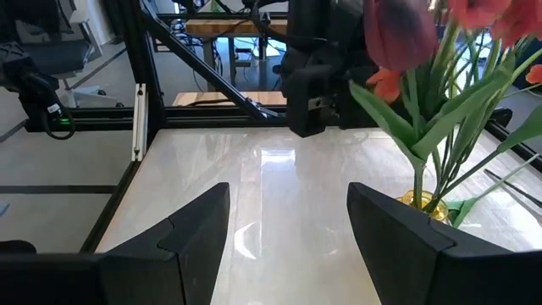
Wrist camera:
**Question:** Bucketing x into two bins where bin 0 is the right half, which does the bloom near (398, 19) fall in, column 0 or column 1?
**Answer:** Column 0

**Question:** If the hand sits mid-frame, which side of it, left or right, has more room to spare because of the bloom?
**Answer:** Left

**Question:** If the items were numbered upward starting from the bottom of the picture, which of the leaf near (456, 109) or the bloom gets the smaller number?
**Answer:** The leaf

